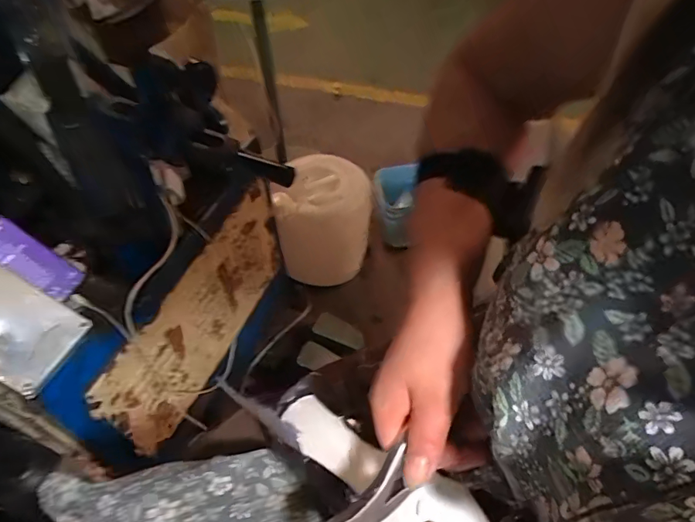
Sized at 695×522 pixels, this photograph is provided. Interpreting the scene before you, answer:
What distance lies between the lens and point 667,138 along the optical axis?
0.586 ft

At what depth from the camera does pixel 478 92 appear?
1.334 ft

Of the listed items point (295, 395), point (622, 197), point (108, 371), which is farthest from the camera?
point (108, 371)

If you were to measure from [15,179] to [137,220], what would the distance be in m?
0.282

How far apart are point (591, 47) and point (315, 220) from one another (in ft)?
3.189

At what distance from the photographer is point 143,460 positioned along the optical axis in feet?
2.972

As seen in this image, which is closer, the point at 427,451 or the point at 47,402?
the point at 427,451

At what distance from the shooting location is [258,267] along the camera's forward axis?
114.5cm

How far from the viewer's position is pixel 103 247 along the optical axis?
902 millimetres

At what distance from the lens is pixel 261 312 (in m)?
1.334

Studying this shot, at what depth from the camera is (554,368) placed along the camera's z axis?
208mm

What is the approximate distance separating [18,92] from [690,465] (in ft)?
2.920

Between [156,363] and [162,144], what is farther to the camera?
[156,363]

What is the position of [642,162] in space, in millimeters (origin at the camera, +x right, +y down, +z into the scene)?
(115, -38, 185)

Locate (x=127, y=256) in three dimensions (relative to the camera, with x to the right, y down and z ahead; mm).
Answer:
(-441, -9, 943)

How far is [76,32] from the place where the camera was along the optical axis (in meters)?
0.847

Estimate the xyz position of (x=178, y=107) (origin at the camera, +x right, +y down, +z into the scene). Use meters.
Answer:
(-0.206, -0.188, 0.577)

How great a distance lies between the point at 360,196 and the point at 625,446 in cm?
128.6

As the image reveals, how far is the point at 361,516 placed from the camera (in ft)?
0.972

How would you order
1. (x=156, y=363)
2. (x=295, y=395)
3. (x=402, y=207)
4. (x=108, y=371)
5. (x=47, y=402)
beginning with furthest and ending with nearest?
1. (x=402, y=207)
2. (x=156, y=363)
3. (x=108, y=371)
4. (x=47, y=402)
5. (x=295, y=395)

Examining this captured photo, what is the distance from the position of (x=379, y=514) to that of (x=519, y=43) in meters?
0.375

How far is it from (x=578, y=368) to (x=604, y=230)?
5.9cm

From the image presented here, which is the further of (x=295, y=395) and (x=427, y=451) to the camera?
(x=295, y=395)
